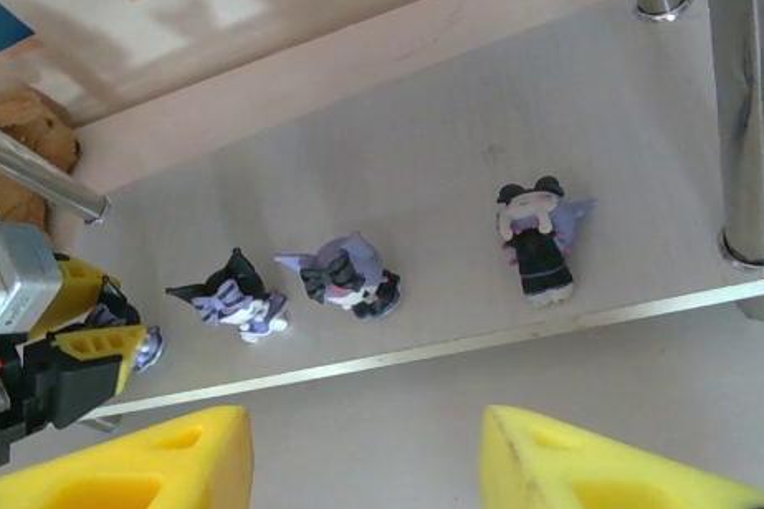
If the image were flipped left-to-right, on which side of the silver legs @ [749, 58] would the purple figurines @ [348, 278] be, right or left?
Right
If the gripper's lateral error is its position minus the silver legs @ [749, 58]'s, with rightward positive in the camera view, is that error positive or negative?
Negative
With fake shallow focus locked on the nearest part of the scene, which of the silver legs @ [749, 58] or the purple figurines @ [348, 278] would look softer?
The purple figurines
